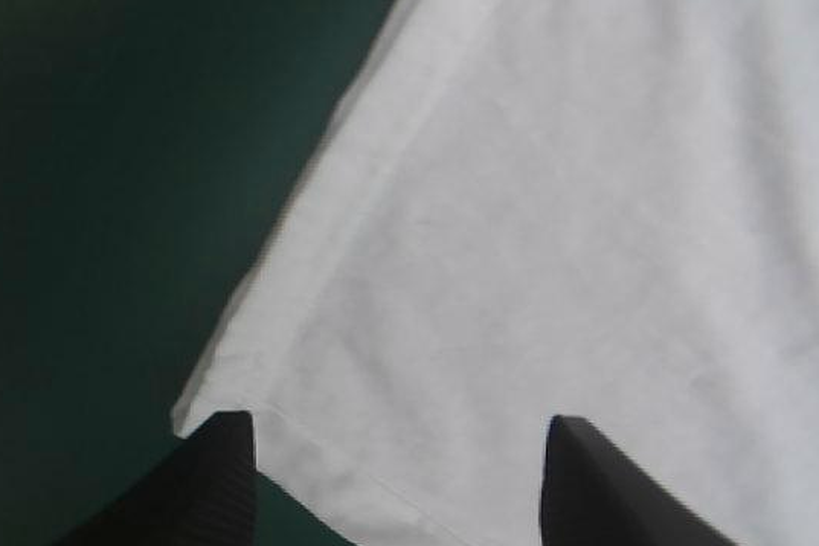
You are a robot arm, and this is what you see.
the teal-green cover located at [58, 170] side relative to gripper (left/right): left
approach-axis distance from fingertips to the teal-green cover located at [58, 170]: 10.6 centimetres
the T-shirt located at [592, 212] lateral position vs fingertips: right: 5.3 centimetres
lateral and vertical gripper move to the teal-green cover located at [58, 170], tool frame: left: 9.5 centimetres, up: 2.4 centimetres
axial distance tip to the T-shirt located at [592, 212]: 9.5 centimetres
